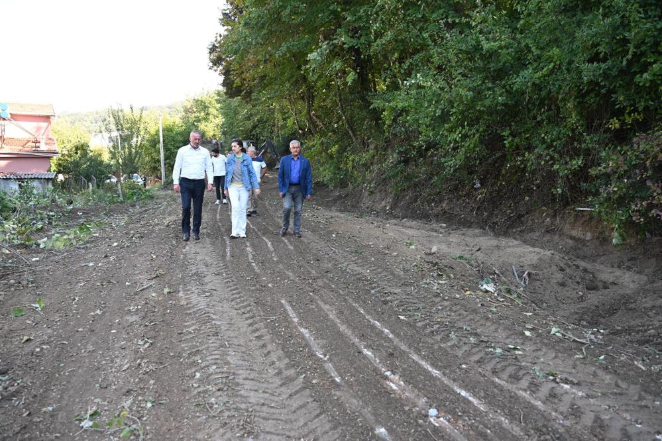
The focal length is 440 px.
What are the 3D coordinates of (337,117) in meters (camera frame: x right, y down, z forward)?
(0.28, -4.39, 18.81)

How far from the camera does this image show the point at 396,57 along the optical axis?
1210 cm

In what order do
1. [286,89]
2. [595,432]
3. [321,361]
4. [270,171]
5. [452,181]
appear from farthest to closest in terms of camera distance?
[270,171] → [286,89] → [452,181] → [321,361] → [595,432]

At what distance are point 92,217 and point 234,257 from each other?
8308 mm

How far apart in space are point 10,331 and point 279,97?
15457 mm

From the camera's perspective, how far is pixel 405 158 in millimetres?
13781

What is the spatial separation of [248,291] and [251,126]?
27.0 meters

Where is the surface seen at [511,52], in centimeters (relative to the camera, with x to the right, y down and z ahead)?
(335, -311, 816)

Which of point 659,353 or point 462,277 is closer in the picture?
point 659,353

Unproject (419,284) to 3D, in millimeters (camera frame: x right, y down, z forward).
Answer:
(1329, 957, 6602)

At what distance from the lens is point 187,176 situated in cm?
866

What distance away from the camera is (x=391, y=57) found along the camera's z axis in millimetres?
12227

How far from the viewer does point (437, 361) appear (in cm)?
426

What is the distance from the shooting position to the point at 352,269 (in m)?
7.18

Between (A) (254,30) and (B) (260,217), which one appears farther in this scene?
(A) (254,30)

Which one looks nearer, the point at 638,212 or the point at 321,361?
the point at 321,361

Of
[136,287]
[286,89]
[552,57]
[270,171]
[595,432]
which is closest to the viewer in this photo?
[595,432]

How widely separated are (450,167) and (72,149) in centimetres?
3970

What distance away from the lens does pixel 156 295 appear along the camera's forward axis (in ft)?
19.1

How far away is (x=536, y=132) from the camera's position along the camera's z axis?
27.8 feet

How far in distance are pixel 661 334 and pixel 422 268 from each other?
3.22 metres

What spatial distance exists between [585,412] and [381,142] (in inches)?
496

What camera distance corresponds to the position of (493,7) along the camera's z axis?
8.57 meters
